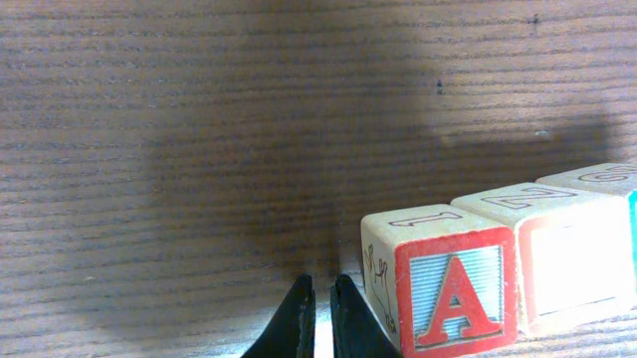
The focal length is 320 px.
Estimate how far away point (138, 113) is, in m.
0.09
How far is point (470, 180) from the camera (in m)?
0.10
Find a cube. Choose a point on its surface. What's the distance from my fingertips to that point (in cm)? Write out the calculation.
Where the fingertips would meet: at (317, 294), depth ~ 9.5 cm
Cube: at (567, 223), depth ~ 7.6 cm
Forward = object depth - fingertip depth = 7.6 - 9.5 = -1.9 cm
Right of the fingertips ~ 5.9 cm
Down from the fingertips ~ -2.3 cm
Distance = sqrt(forward**2 + right**2 + down**2) = sqrt((-1.9)**2 + 5.9**2 + (-2.3)**2) = 6.6 cm
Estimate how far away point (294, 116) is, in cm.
9.4
